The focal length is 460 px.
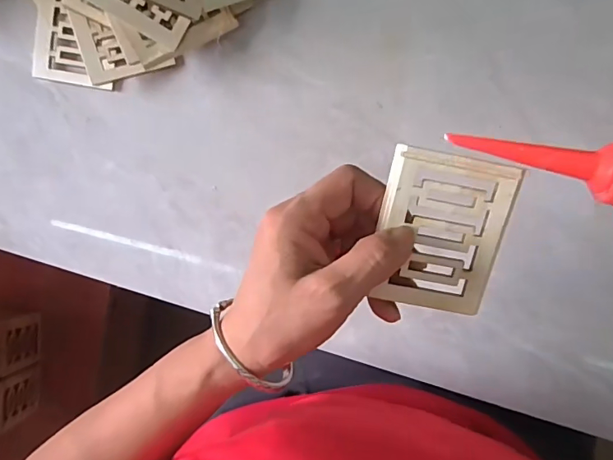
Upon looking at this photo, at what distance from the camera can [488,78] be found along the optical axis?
37.1 cm

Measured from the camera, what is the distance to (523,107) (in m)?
0.370

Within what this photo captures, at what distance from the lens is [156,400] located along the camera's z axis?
0.789 ft

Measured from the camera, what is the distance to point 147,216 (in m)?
0.393

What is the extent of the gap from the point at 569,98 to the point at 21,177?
1.471ft

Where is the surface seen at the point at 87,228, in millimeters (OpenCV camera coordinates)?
(-189, -1, 395)

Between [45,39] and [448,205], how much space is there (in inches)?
13.81

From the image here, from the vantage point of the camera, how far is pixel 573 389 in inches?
14.77

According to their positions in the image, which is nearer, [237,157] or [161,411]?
[161,411]

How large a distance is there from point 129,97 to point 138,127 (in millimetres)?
26

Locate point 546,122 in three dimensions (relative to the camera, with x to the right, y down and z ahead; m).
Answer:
(0.184, -0.082, 0.367)

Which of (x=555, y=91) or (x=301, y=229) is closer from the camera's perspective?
(x=301, y=229)

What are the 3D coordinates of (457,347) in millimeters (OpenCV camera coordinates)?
(122, 96, 374)

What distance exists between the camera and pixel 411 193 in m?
0.238

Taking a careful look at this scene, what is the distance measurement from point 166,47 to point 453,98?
0.737 feet

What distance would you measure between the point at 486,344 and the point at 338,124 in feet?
0.707

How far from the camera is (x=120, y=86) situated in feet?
1.274

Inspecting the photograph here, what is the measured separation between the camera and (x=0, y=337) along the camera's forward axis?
1.829 feet

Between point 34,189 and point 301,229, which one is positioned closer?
point 301,229

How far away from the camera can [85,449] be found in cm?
25.1

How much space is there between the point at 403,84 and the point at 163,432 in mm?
304
